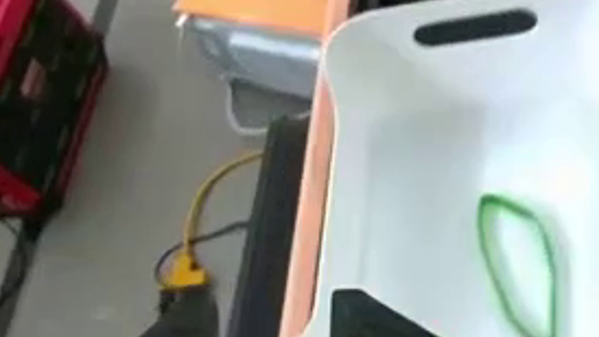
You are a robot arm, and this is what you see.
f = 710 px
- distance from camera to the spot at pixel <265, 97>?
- 1608 millimeters
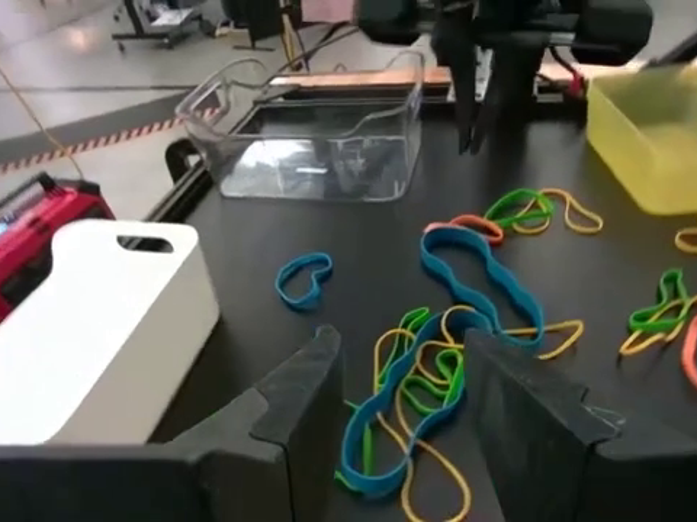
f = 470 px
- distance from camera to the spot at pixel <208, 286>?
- 388 millimeters
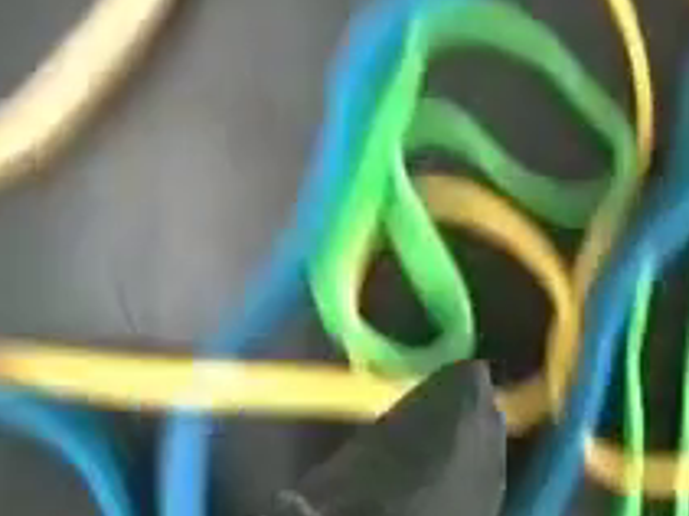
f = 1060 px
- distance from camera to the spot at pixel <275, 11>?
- 153 millimeters
